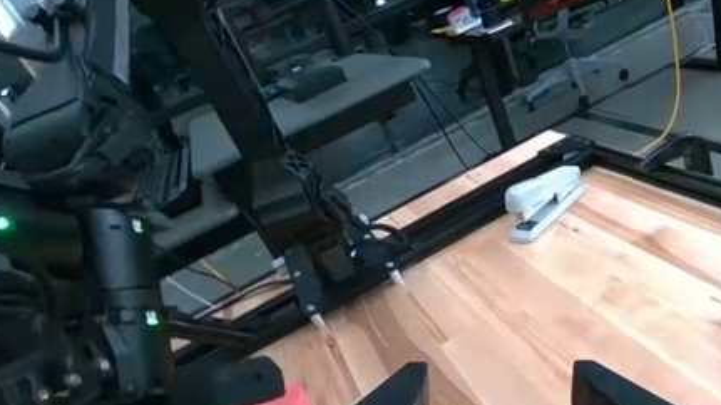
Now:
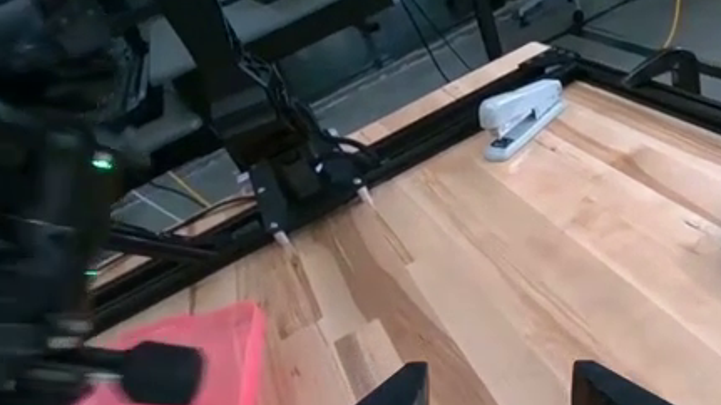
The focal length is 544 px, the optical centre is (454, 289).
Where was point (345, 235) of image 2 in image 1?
[379, 315]
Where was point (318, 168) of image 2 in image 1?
[353, 253]
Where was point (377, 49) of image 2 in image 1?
[393, 135]
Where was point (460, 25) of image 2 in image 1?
[472, 111]
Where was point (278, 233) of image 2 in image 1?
[314, 315]
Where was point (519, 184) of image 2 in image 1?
[546, 265]
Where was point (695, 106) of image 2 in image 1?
[710, 188]
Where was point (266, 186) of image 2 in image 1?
[302, 270]
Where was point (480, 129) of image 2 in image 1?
[505, 213]
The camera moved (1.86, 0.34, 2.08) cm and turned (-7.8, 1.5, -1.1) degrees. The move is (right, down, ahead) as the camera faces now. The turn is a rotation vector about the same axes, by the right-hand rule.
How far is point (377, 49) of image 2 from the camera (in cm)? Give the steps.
In image 1: (393, 135)
Lens distortion: small
With the camera's turn undone = (393, 135) rotated by (7.8, -1.5, 1.1) degrees = (379, 49)
Parallax in x = 379 - 377 = 2 px, too small to triangulate
Depth: about 340.4 cm
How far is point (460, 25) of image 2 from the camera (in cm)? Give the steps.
In image 1: (472, 111)
Lens distortion: small
With the camera's turn undone = (472, 111) rotated by (7.8, -1.5, 1.1) degrees = (463, 25)
Parallax in x = 463 - 460 = 3 px, too small to triangulate
Depth: about 349.6 cm
